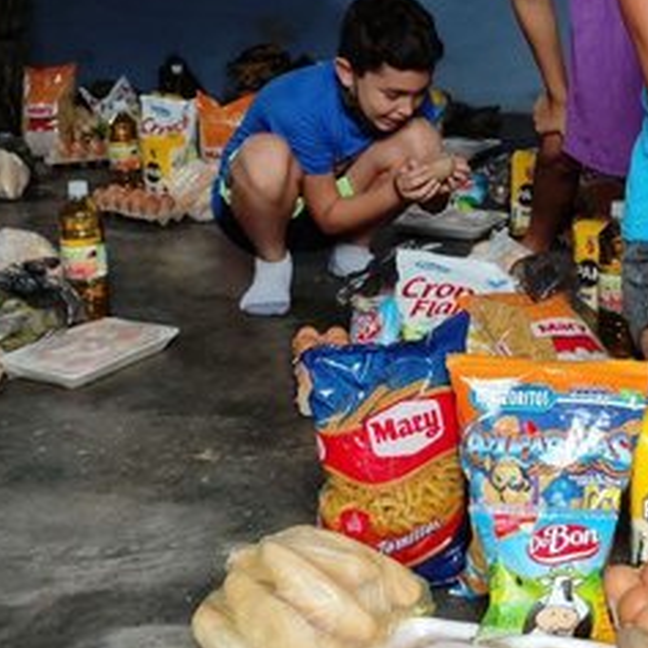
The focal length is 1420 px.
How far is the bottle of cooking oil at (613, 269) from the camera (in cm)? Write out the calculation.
Edge pixels: (611, 202), (627, 357)
Actual span ~ 32.8 cm
Span in the image = sqrt((627 - 611)**2 + (357 - 202)**2) = 156 px
Distance = focal length * actual span / span in the image = 1420 * 32.8 / 156 = 298.6 cm
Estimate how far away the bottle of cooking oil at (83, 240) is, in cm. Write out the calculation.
Edge pixels: (71, 179), (93, 318)
Actual span ~ 32.3 cm
Span in the image = sqrt((93 - 71)**2 + (318 - 179)**2) = 141 px
Distance = focal length * actual span / span in the image = 1420 * 32.3 / 141 = 325.3 cm
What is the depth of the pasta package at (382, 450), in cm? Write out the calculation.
Edge pixels: (455, 314), (453, 584)
Actual span ~ 39.2 cm
Span in the image = sqrt((455 - 453)**2 + (584 - 314)**2) = 270 px
Distance = focal length * actual span / span in the image = 1420 * 39.2 / 270 = 206.2 cm
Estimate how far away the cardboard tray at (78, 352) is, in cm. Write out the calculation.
Edge pixels: (16, 378), (162, 324)
Actual span ~ 33.6 cm
Span in the image = sqrt((162 - 16)**2 + (378 - 324)**2) = 156 px
Distance = focal length * actual span / span in the image = 1420 * 33.6 / 156 = 305.8 cm
